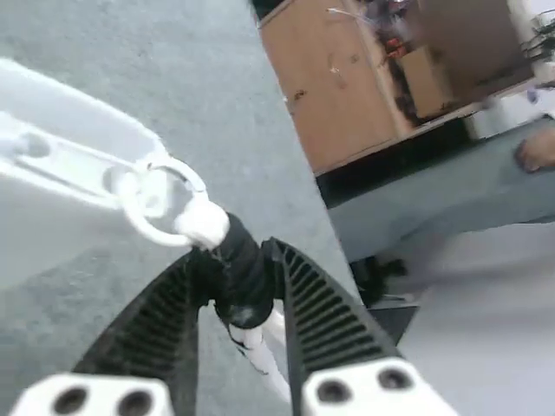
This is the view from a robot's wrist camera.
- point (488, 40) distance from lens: 1.157 m
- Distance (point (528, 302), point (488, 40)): 0.757 m
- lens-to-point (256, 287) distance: 0.114 m
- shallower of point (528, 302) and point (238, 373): point (238, 373)
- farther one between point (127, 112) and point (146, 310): point (127, 112)
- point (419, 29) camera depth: 1.254 m
